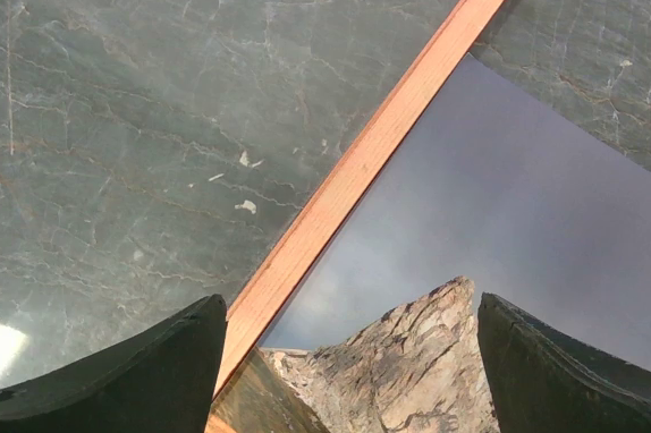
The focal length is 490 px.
The axial distance from the jaws to the brown backing board at <297, 249> is 6.9 cm.
Horizontally, the brown backing board at <297, 249> is offset from the gripper to the left.
